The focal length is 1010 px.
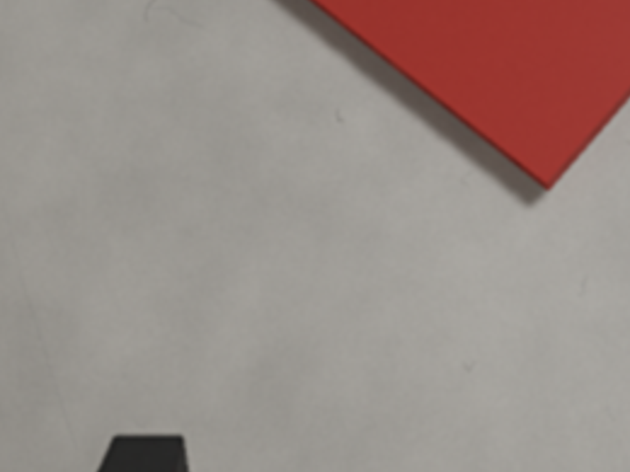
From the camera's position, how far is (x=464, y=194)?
0.824 ft

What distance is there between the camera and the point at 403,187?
25.6 centimetres

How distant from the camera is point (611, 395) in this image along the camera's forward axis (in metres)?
0.23

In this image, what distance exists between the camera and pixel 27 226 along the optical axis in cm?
28.6

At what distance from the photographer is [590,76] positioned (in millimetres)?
241

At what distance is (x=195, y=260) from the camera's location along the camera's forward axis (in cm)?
26.9

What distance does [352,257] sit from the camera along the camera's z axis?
0.840 ft
